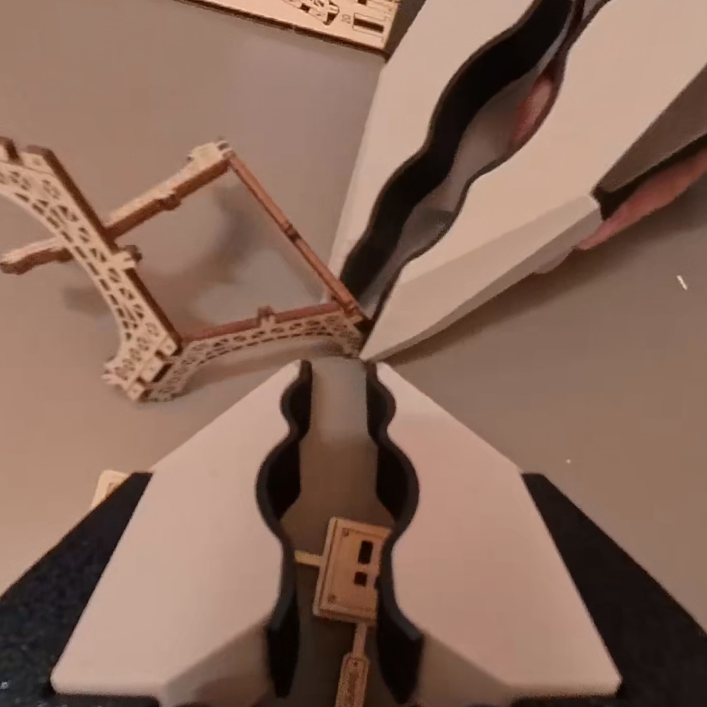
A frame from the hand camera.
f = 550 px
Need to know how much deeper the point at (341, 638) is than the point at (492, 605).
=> It's 0.063 m deeper.
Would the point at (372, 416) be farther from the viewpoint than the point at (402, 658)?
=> Yes.
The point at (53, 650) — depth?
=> 0.062 m from the camera.
